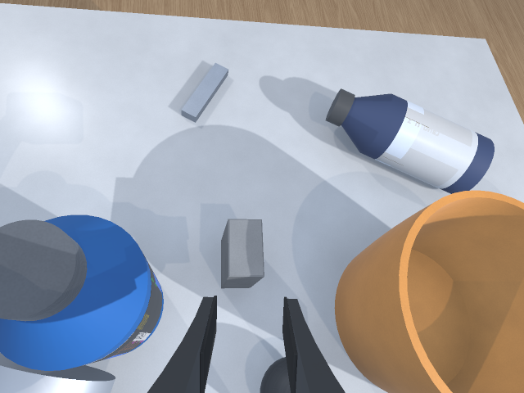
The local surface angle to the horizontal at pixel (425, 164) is 71°.
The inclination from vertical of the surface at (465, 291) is 7°.
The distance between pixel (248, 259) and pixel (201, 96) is 6.5 in.
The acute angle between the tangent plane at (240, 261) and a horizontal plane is 0°.
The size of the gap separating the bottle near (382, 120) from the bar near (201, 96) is 4.0 in.
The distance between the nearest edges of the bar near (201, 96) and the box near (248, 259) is 4.3 in.
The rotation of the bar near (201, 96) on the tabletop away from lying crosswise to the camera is 65°.
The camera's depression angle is 65°.
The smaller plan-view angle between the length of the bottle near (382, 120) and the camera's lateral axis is 22°.
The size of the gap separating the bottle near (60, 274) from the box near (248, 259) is 1.6 in.
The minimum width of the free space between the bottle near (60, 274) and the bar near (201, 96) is 5.1 in.
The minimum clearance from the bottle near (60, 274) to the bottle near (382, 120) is 7.4 in.
